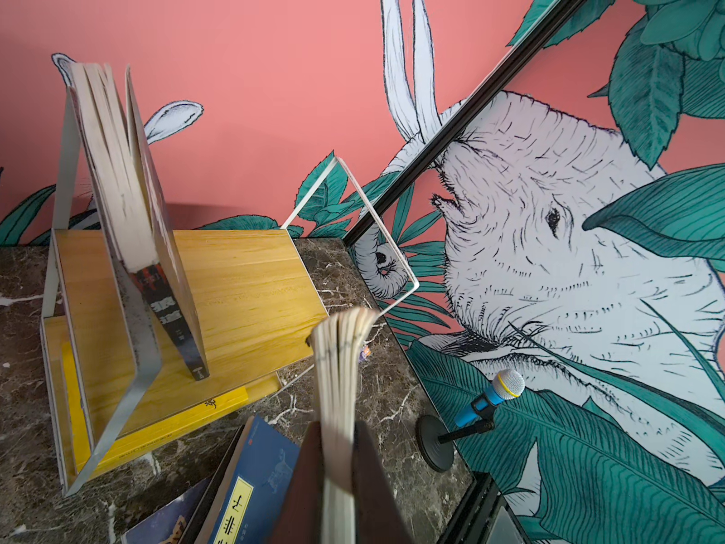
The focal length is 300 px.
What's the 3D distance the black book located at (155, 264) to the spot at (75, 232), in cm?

about 26.0 cm

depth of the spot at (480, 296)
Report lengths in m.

about 0.820 m

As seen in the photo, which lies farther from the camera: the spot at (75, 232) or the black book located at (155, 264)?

the spot at (75, 232)

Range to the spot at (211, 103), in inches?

about 17.0 in

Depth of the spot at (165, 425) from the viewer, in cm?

about 38.6 cm

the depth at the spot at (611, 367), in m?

about 0.673 m

